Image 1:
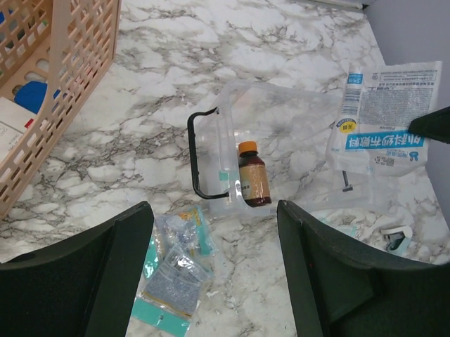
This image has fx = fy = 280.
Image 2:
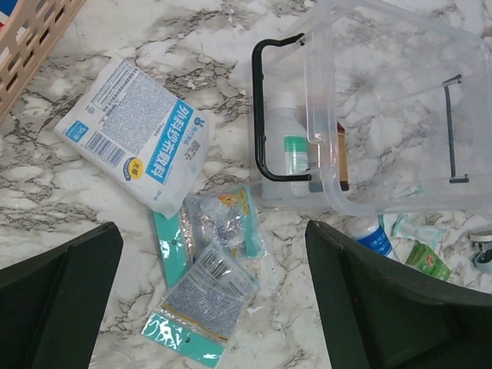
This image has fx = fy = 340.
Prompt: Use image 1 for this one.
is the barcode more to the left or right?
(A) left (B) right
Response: B

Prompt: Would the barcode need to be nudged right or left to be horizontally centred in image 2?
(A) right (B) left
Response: A

